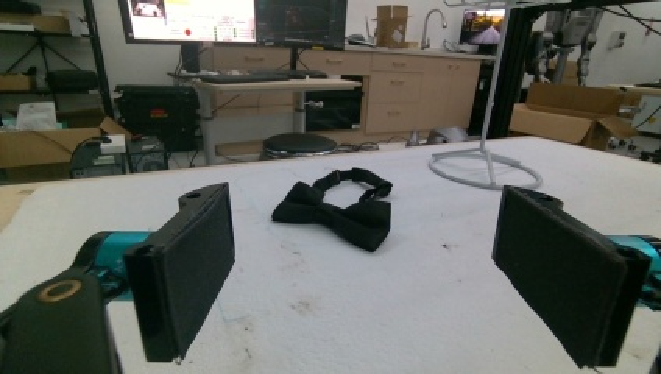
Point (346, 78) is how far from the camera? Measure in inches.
109.7 inches

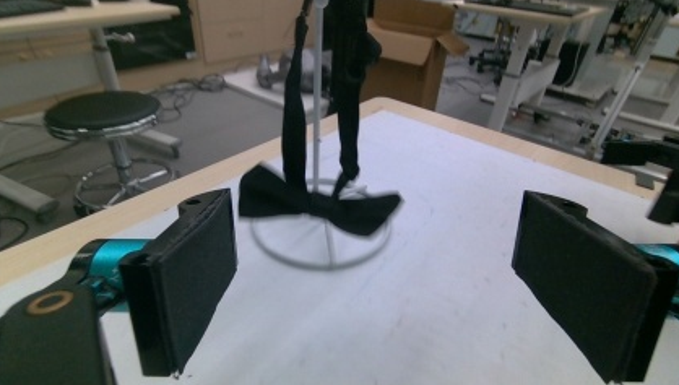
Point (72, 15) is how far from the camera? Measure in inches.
43.9 inches

